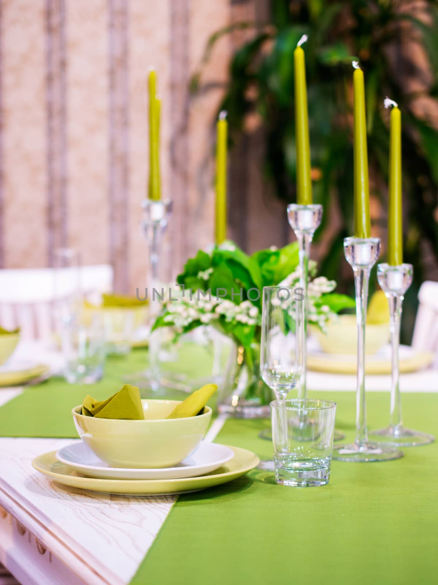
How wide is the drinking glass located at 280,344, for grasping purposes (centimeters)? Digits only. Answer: 5.1
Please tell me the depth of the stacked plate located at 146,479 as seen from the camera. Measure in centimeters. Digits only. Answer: 133.1
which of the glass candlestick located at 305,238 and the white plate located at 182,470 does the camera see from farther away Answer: glass candlestick
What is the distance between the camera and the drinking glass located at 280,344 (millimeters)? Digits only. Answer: 1542
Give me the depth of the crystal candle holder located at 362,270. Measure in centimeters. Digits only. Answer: 152.1
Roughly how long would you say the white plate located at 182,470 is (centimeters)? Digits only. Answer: 19.9
